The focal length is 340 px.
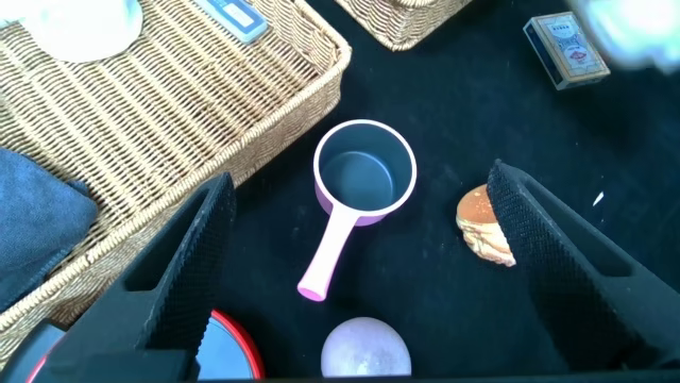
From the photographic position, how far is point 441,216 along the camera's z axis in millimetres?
331

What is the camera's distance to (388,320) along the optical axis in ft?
0.964

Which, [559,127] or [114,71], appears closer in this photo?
[114,71]

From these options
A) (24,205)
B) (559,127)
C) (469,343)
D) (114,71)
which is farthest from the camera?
(559,127)

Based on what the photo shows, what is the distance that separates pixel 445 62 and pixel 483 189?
0.170 metres

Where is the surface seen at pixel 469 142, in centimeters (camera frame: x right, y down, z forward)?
(14.4, -5.1, 36.4)

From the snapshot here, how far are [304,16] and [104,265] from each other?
0.873ft

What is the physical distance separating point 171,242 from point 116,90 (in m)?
0.318

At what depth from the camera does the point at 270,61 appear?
36.2cm

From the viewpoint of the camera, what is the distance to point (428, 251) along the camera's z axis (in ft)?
1.042

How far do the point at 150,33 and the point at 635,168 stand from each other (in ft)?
1.801

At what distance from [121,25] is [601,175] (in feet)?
1.723

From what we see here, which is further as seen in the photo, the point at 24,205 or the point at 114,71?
the point at 114,71

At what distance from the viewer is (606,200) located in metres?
0.362

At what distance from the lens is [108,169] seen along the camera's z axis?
30.5cm

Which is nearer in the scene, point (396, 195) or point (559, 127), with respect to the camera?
point (396, 195)

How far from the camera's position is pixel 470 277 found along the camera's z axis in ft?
1.030

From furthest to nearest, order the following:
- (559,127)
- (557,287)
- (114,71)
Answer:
(559,127) > (114,71) > (557,287)

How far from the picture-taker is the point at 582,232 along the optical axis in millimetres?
83

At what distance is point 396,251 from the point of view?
315 mm

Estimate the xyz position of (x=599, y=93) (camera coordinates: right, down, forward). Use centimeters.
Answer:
(32.2, -11.7, 41.1)

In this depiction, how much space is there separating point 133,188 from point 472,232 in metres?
0.298

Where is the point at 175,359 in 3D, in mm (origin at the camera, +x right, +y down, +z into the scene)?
(-28, 30, 61)
